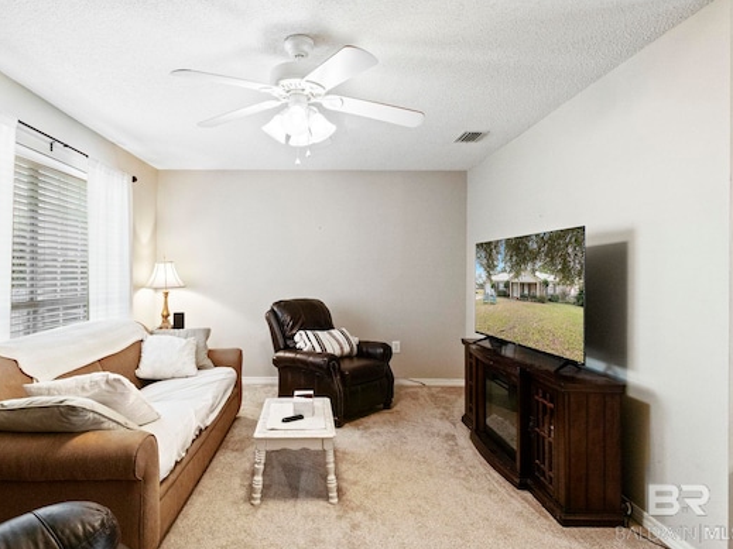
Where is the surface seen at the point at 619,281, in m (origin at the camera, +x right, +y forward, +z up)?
(1.42, 2.40, -0.04)

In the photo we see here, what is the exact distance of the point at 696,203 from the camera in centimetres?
192

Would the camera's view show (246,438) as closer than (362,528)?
No

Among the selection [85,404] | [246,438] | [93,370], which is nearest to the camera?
[85,404]

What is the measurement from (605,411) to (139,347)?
3.22 metres

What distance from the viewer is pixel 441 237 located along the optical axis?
188 inches

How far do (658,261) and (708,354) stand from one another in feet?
1.62

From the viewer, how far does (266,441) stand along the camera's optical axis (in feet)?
7.14

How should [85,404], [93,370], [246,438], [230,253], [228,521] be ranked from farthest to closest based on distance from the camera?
[230,253], [246,438], [93,370], [228,521], [85,404]

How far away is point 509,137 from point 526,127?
0.80ft

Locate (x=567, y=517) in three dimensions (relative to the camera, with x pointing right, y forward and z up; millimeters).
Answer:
(998, 2108, -1224)

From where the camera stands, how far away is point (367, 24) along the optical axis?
192 cm

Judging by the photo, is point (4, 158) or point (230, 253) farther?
point (230, 253)

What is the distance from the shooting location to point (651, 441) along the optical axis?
6.96 feet

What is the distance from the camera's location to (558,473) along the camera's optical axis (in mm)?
2162

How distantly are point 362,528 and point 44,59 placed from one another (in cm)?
303

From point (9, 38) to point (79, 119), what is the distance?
3.82ft

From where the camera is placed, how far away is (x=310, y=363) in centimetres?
345

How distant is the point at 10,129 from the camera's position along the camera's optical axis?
225 cm

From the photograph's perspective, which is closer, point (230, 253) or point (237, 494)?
point (237, 494)

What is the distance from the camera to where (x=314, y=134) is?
2.48 m

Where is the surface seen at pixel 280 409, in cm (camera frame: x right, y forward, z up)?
(-57, 258, -88)

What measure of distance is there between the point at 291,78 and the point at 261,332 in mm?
3123
